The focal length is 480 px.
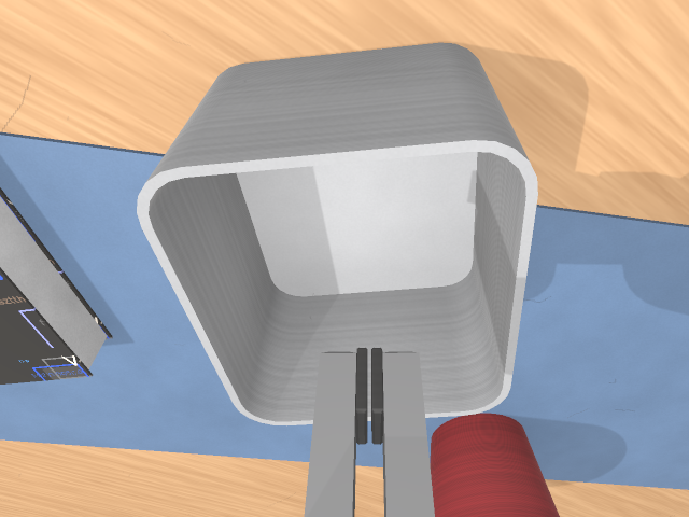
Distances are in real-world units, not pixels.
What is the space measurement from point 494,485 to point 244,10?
227 millimetres

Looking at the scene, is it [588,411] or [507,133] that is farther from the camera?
[588,411]

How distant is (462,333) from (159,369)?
0.519 ft

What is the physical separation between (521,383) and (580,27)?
0.175 m

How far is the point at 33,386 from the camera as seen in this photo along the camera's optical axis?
26.4 cm

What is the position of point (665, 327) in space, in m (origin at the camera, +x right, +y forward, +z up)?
(0.150, 0.214, -0.032)

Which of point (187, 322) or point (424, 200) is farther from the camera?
point (187, 322)

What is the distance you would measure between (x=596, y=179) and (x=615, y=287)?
5.7cm

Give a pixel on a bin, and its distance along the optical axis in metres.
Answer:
(349, 225), 0.181 metres

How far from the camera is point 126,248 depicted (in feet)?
0.649

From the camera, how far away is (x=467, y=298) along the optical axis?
7.36 inches

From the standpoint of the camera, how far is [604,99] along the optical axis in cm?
14.9

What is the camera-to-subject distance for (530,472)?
0.240m

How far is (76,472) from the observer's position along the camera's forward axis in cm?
33.1

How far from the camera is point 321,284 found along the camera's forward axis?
202 mm

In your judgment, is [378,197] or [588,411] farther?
[588,411]

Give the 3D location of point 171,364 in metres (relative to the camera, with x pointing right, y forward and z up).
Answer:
(-0.086, 0.247, -0.053)

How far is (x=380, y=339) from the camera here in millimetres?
183
